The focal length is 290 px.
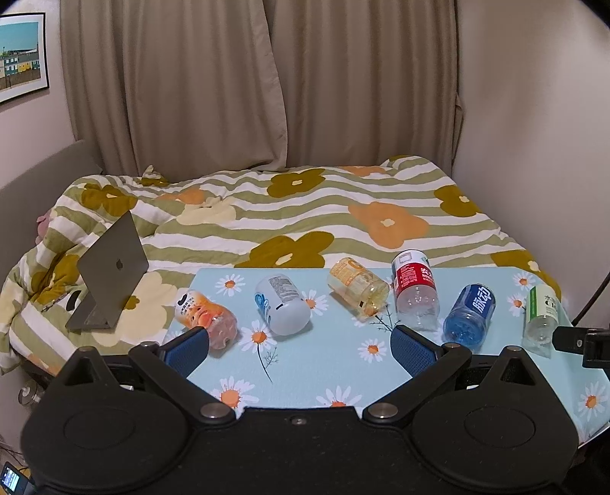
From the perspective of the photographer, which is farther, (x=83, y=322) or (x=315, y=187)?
(x=315, y=187)

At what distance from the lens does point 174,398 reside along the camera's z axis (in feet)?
0.208

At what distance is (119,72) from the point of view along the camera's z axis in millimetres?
1069

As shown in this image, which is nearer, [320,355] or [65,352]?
[320,355]

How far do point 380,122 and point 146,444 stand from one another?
1671 mm

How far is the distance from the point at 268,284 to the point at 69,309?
0.756 meters

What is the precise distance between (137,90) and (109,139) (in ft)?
1.090

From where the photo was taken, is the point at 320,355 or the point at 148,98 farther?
the point at 148,98

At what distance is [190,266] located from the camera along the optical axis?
2.810ft

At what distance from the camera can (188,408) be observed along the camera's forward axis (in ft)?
0.198

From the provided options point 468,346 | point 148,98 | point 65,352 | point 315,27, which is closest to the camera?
point 468,346

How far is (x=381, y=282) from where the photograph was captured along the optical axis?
402mm

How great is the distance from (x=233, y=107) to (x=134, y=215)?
73.6 cm

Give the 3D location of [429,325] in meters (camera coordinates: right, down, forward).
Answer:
(0.193, 0.091, 0.386)

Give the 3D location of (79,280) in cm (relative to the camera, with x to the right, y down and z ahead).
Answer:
(-77.6, 5.7, 78.4)

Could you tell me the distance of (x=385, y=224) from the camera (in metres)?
0.958

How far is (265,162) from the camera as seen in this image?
141.9cm

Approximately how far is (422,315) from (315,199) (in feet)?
2.525

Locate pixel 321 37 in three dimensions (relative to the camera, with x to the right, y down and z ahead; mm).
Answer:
(113, -1118, 1066)

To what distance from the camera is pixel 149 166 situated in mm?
1505

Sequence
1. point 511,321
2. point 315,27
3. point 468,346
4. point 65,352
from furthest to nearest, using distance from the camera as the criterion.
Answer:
1. point 315,27
2. point 65,352
3. point 511,321
4. point 468,346

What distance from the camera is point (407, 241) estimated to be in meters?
0.890

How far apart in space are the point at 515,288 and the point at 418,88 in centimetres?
131.4
